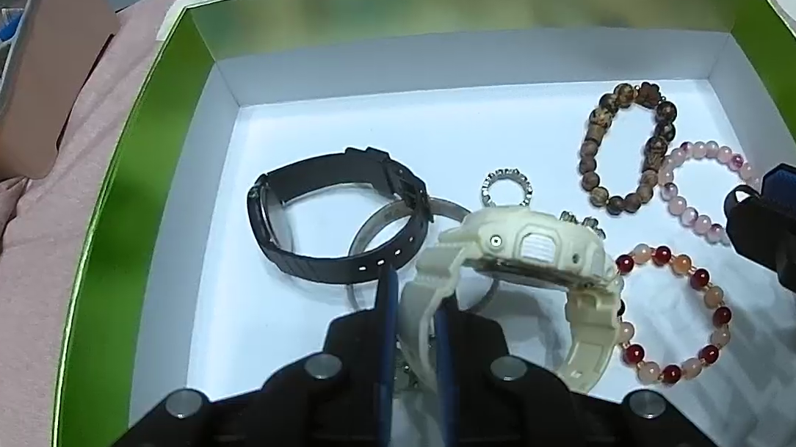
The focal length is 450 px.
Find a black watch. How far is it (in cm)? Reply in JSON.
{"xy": [292, 181], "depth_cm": 19.1}
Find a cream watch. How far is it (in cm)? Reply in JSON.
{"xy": [516, 244], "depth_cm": 10.7}
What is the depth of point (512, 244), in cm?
10.8
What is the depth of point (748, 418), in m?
0.123
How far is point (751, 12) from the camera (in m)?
0.168
